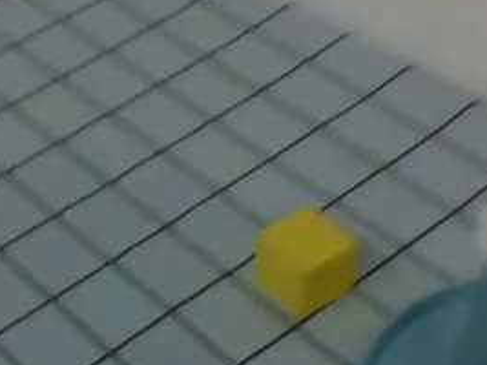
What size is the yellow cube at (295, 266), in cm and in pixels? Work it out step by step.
True size: about 5.1 cm
Edge pixels: (261, 286), (350, 235)
Size in pixels = sqrt((350 - 261)^2 + (286 - 235)^2) = 103 px
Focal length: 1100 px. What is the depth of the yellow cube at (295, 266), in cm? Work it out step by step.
Depth = focal length * true size / size in pixels = 1100 * 5.1 / 103 = 54.5 cm
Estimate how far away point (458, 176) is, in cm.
61.1
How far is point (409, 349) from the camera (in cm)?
53.0
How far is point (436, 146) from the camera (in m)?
0.63
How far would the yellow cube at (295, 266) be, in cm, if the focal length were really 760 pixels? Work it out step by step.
Depth = focal length * true size / size in pixels = 760 * 5.1 / 103 = 37.6 cm
